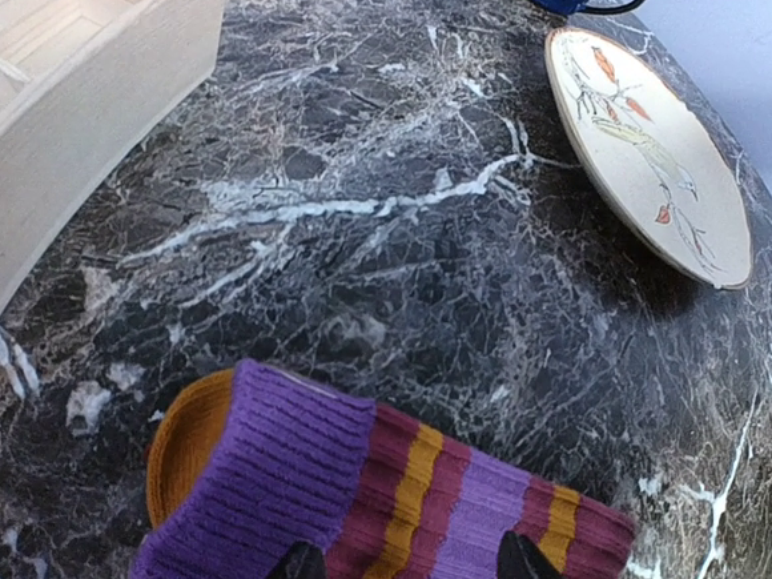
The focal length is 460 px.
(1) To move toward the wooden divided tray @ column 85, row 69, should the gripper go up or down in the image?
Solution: up
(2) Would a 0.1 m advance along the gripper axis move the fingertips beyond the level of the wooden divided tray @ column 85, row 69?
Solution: Yes
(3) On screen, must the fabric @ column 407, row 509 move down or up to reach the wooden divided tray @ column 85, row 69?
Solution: up
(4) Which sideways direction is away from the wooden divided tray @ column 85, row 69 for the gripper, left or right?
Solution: right
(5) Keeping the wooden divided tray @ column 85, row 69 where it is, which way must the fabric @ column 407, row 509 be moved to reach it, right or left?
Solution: left
